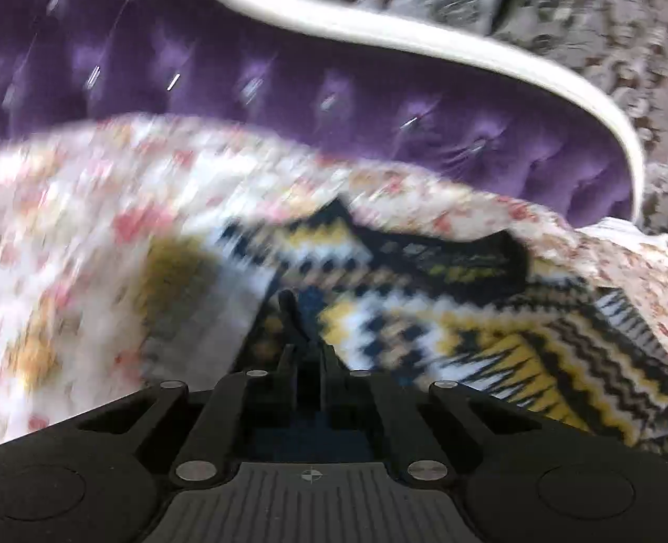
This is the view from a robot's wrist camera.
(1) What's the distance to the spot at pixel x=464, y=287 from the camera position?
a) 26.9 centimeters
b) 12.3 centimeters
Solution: a) 26.9 centimeters
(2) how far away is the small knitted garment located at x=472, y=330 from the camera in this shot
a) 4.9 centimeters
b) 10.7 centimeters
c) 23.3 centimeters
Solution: c) 23.3 centimeters
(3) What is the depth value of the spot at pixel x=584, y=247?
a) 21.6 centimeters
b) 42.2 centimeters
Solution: b) 42.2 centimeters
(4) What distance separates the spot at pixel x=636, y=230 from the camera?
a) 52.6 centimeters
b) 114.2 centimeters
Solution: a) 52.6 centimeters
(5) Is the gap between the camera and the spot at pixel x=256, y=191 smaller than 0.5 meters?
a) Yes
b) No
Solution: a) Yes
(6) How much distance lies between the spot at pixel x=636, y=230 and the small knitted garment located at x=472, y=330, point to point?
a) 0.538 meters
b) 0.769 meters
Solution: a) 0.538 meters
